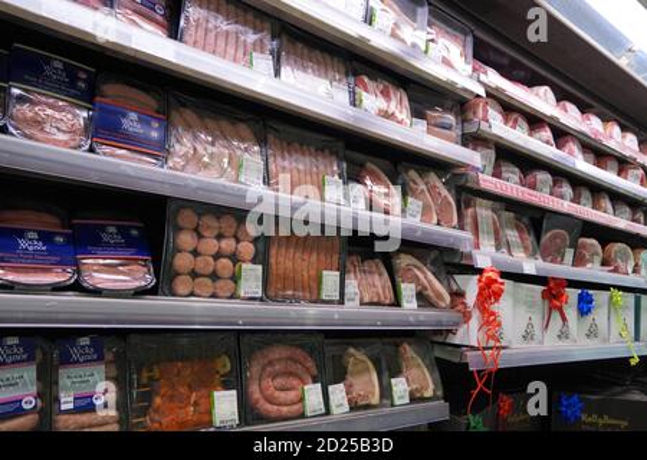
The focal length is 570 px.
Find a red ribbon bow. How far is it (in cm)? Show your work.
Position in the image: (555, 299)
Edges: (545, 329), (557, 278)
Apparent span = √((557 − 545)² + (329 − 278)²) = 52 px
Physical span ≈ 16.1 cm
Distance = focal length × physical span ÷ apparent span = 570 × 16.1 ÷ 52 = 176.5 cm
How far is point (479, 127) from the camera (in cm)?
160.3
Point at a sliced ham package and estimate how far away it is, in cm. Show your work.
Position in the image: (49, 98)
Edges: (17, 45), (79, 148)
Apparent span = √((79 − 17)² + (148 − 45)²) = 120 px
Physical span ≈ 21.6 cm
Distance = focal length × physical span ÷ apparent span = 570 × 21.6 ÷ 120 = 102.6 cm
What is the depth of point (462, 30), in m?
1.69
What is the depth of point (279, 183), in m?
1.25
